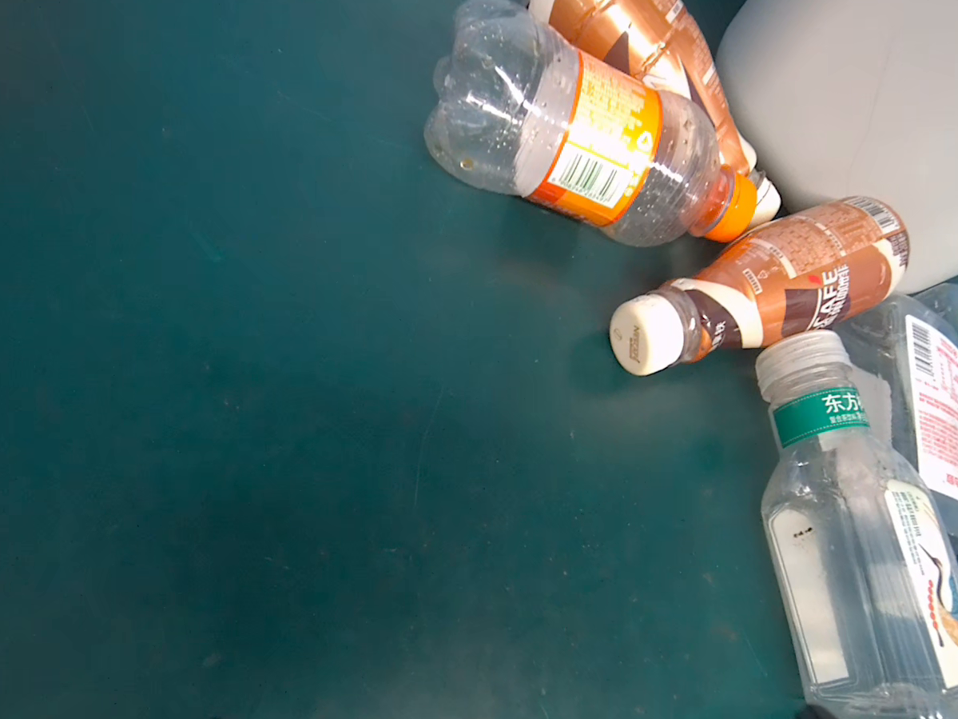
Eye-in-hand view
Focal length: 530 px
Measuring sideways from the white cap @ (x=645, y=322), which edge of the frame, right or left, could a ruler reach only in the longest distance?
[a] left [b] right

[a] left

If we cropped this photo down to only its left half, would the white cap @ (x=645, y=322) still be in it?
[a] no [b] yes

[a] no

